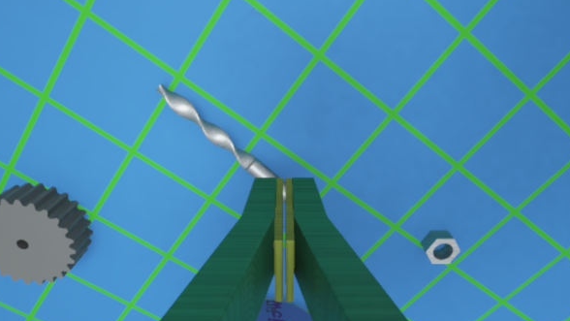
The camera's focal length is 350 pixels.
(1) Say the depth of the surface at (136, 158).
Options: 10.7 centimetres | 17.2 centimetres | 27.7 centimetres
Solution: 17.2 centimetres
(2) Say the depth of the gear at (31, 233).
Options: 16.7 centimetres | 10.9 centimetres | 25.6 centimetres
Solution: 16.7 centimetres
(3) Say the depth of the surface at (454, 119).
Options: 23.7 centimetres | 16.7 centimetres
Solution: 16.7 centimetres
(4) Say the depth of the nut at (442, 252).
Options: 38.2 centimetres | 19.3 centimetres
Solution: 19.3 centimetres
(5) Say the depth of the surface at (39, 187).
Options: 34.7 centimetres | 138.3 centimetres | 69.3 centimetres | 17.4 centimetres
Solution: 17.4 centimetres
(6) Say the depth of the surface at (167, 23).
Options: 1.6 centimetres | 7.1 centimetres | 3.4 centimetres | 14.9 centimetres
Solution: 14.9 centimetres
